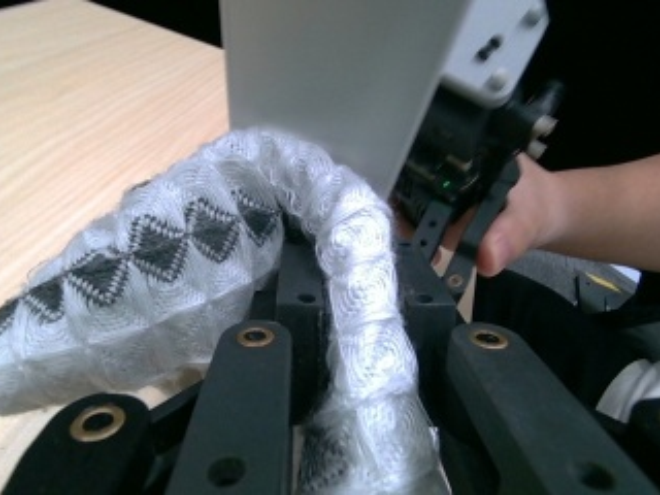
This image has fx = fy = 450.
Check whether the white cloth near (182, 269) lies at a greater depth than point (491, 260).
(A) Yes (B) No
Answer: (B)
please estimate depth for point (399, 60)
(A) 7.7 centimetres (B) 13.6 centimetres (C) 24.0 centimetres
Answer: (A)
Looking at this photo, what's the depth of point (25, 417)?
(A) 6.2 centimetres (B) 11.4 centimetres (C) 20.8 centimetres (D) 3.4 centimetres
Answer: (C)
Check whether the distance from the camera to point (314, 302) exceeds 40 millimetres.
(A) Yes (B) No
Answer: (A)
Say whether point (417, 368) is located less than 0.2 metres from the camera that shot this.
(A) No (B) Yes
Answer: (B)
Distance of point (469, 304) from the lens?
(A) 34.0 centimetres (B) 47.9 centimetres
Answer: (A)
